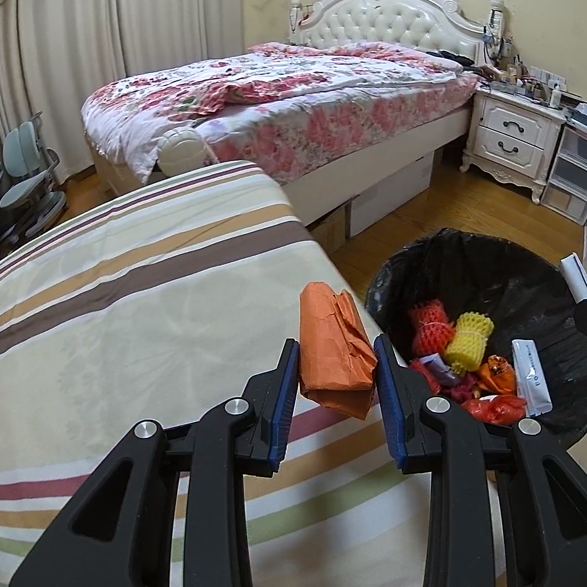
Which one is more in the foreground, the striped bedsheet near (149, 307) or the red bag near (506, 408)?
striped bedsheet

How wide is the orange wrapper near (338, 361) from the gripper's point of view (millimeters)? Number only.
26

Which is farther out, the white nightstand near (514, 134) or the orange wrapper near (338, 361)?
white nightstand

